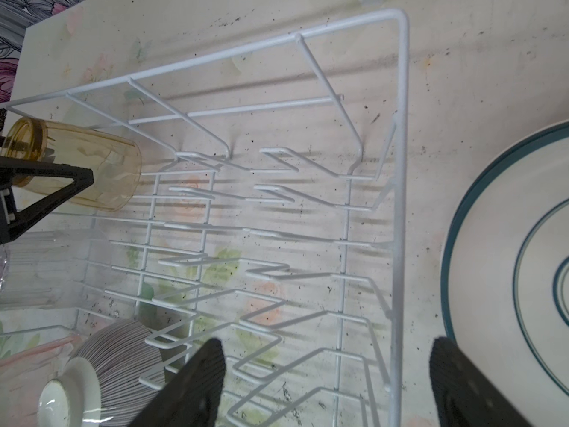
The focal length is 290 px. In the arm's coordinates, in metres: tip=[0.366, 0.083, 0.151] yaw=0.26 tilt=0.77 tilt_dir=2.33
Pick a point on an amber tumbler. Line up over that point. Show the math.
Amber tumbler: at (103, 166)
Where the gripper would land: (401, 294)
Error right in the picture ≈ -0.295 m
Error up in the picture ≈ 0.113 m
Picture right, in the arm's axes = (cos(yaw), sin(yaw)) = (cos(0.26), sin(0.26)) = (0.966, 0.257)
Picture up, in the arm's axes = (-sin(yaw), cos(yaw)) = (-0.257, 0.966)
Move = error right * picture right + error up * picture up = -0.295 * (0.966, 0.257) + 0.113 * (-0.257, 0.966) = (-0.314, 0.033) m
Goal = tip + move = (0.366, 0.083) + (-0.314, 0.033) = (0.052, 0.116) m
Length of the move = sqrt((-0.314)^2 + 0.033^2) = 0.316 m
Lined up already (within 0.02 m)? 0.316 >= 0.02, so no
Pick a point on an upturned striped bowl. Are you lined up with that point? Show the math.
Upturned striped bowl: at (115, 362)
Where the gripper would land: (401, 294)
Error right in the picture ≈ -0.238 m
Error up in the picture ≈ -0.058 m
Picture right, in the arm's axes = (cos(yaw), sin(yaw)) = (cos(0.26), sin(0.26)) = (0.966, 0.257)
Picture up, in the arm's axes = (-sin(yaw), cos(yaw)) = (-0.257, 0.966)
Move = error right * picture right + error up * picture up = -0.238 * (0.966, 0.257) + (-0.058) * (-0.257, 0.966) = (-0.215, -0.117) m
Goal = tip + move = (0.366, 0.083) + (-0.215, -0.117) = (0.151, -0.034) m
Length of the move = sqrt((-0.215)^2 + (-0.117)^2) = 0.245 m
Lined up (within 0.02 m)? 0.245 >= 0.02, so no
